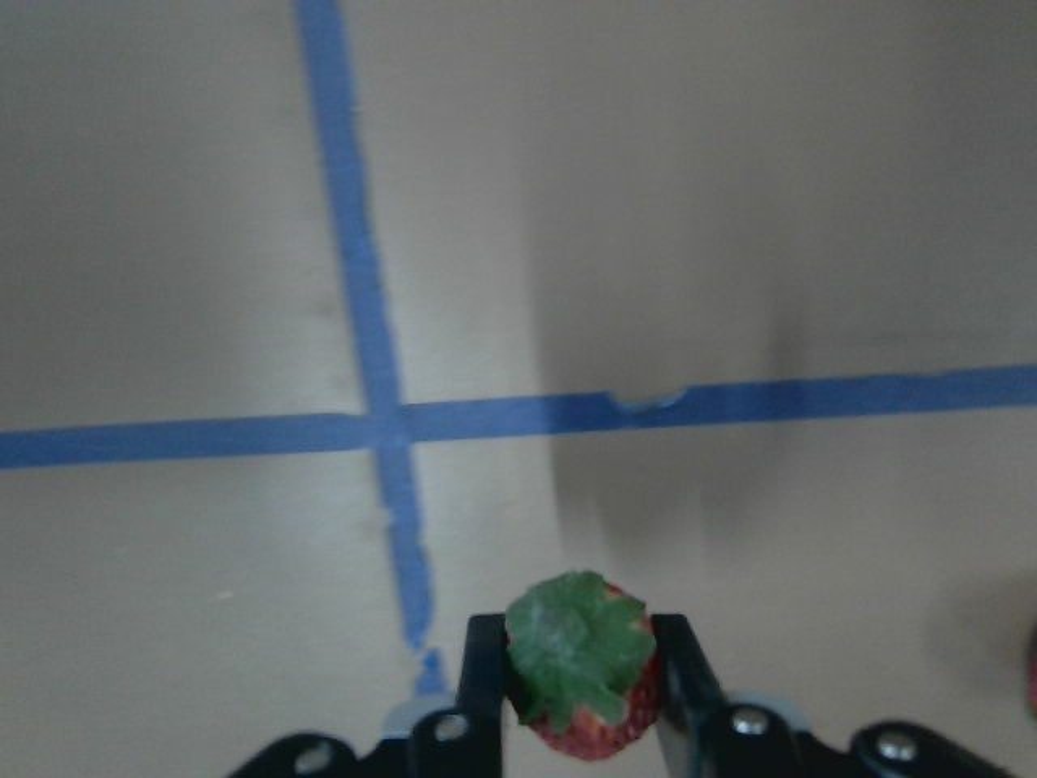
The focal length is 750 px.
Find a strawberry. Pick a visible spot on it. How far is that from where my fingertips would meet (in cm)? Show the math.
Where the fingertips would meet: at (578, 662), depth ≈ 16.0 cm
Strawberry: at (580, 641), depth ≈ 13.2 cm
Forward = object depth - fingertip depth = 13.2 - 16.0 = -2.8 cm
Right of the fingertips ≈ -0.2 cm
Down from the fingertips ≈ -1.4 cm
Total distance = √(forward² + right² + down²) = √((-2.8)² + (-0.2)² + (-1.4)²) = 3.1 cm
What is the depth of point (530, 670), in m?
0.133
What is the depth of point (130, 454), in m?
0.186
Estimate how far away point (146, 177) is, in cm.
16.6
